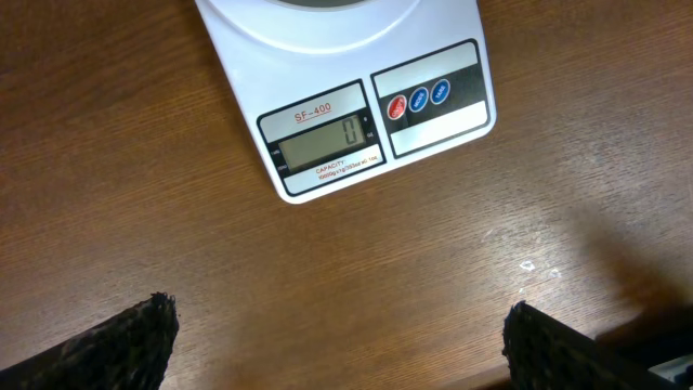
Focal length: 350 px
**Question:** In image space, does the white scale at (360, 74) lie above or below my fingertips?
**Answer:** Above.

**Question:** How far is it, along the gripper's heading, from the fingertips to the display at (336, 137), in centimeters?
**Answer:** 14.4cm.

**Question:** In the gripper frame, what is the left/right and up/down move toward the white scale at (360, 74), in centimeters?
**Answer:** Right 0.8cm, up 4.5cm.

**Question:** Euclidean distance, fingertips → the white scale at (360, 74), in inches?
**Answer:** 6.1in.

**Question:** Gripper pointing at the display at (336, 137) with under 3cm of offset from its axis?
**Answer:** Yes.

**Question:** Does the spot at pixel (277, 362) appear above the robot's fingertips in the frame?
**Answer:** No.

